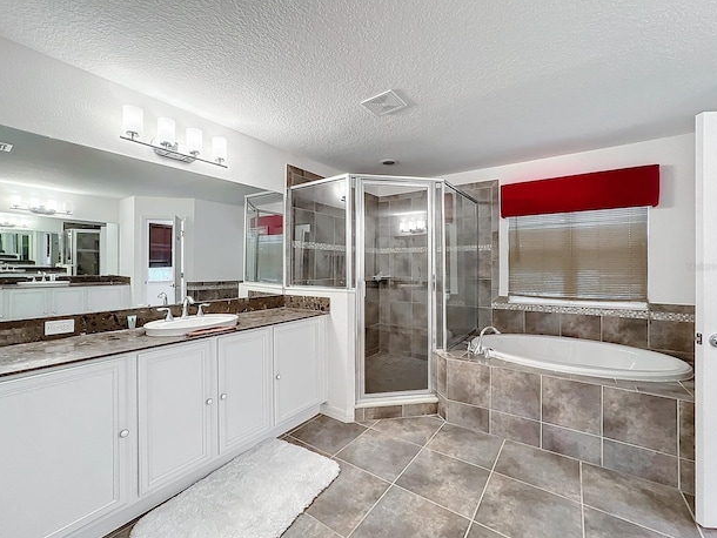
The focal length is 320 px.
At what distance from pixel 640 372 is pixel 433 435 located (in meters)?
1.42

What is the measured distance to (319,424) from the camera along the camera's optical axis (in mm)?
2524

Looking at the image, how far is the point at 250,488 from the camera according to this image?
175 centimetres

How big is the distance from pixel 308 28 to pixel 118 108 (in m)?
1.28

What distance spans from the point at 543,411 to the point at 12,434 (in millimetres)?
2790

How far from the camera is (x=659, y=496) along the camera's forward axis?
5.76 feet

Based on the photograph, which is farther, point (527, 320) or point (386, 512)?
point (527, 320)

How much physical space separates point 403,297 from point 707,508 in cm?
216

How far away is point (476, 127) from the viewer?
8.13 ft

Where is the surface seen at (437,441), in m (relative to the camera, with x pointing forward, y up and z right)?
(2.28, -1.23, 0.57)

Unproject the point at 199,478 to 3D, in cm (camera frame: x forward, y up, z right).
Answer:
(185, -123, -93)

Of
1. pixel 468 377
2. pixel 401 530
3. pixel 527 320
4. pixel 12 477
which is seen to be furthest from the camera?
pixel 527 320

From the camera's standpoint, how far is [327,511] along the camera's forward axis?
1616 mm

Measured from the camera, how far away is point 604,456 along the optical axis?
2004 millimetres

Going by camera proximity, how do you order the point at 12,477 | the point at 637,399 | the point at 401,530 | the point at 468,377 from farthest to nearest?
the point at 468,377 → the point at 637,399 → the point at 401,530 → the point at 12,477

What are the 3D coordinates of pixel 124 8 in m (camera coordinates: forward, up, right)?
(1.31, 1.09, -0.98)

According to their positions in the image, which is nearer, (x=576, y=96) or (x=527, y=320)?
(x=576, y=96)

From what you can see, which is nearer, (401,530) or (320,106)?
(401,530)

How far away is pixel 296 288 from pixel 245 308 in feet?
1.58

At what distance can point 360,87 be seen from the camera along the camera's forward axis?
1.90 m

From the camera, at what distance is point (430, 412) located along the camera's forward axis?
2673 millimetres

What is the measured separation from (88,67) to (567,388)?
135 inches

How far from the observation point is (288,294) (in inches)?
116
